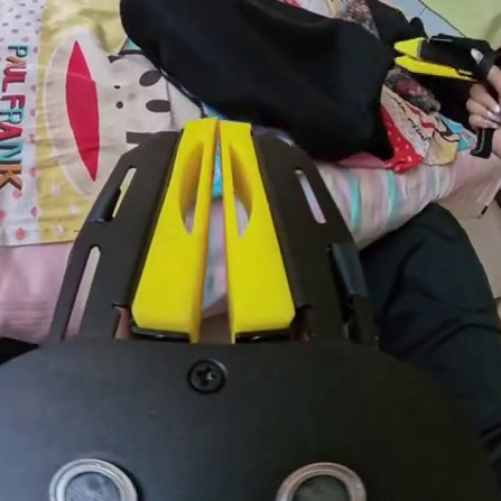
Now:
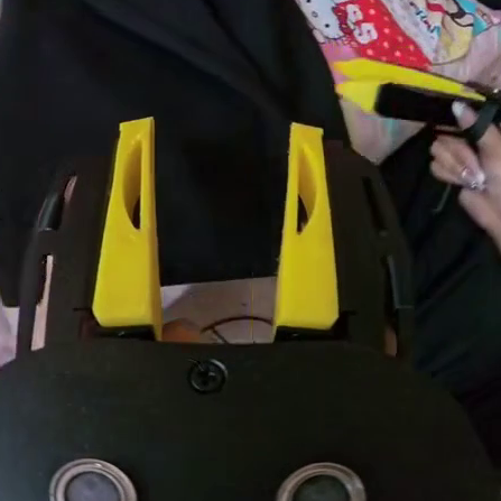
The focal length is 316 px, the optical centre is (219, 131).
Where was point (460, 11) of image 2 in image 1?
[448, 131]
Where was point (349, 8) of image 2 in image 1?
hidden
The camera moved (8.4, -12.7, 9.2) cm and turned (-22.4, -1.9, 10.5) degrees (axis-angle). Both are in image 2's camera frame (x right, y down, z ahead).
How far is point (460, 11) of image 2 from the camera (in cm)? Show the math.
In image 1: (448, 131)
Lens distortion: too large to triangulate
Depth by eye ≈ 55.6 cm
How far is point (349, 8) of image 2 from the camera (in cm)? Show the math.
In image 1: hidden, so can't triangulate
Depth by eye ≈ 42.3 cm
